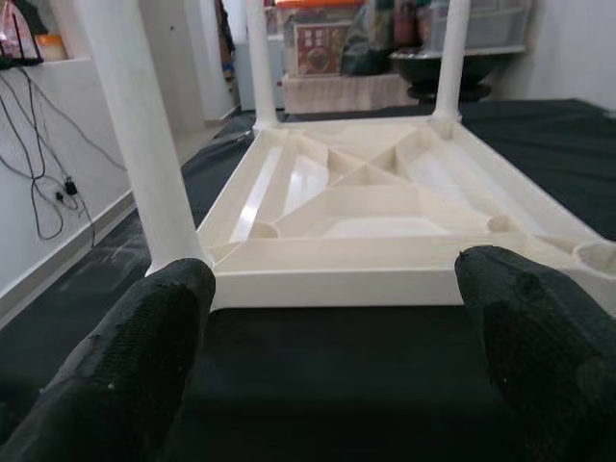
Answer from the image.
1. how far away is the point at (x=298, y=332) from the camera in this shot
26.5 cm
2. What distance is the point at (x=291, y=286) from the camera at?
27.6 cm
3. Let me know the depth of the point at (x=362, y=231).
39.3 cm
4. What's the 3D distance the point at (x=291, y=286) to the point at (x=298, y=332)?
3.2 cm
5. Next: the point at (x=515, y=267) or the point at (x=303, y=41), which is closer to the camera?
the point at (x=515, y=267)
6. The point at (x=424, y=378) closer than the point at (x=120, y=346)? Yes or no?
no
